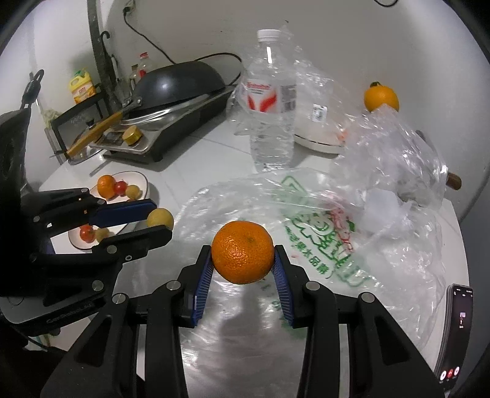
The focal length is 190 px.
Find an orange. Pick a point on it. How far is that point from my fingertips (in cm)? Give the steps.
Where the fingertips would meet: at (243, 252), depth ≈ 12.9 cm
Orange: at (243, 251), depth ≈ 10.0 cm
Ahead = object depth − fingertip depth = 10.0 − 12.9 = -2.9 cm
Right of the fingertips ≈ -0.1 cm
Down from the fingertips ≈ -0.9 cm
Total distance = √(ahead² + right² + down²) = √((-2.9)² + (-0.1)² + (-0.9)²) = 3.0 cm
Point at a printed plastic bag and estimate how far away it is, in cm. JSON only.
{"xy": [306, 220], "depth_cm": 23.1}
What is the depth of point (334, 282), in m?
0.171
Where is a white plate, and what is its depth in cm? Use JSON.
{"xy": [143, 179], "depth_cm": 28.7}
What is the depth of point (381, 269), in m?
0.162
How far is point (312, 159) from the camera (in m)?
0.333
